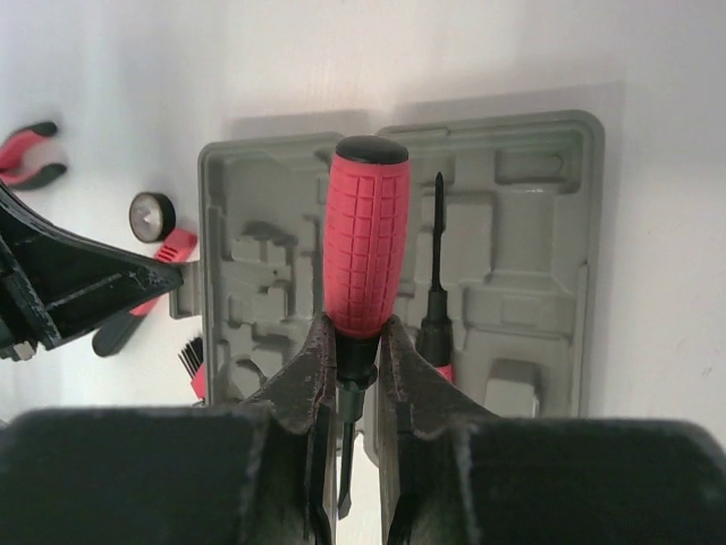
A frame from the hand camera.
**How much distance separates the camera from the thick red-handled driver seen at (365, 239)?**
It's roughly 4.5 inches from the lens.

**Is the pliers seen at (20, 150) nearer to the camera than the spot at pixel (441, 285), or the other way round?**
The spot at pixel (441, 285) is nearer the lens.

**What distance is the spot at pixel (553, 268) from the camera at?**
It's about 8.8 inches away.

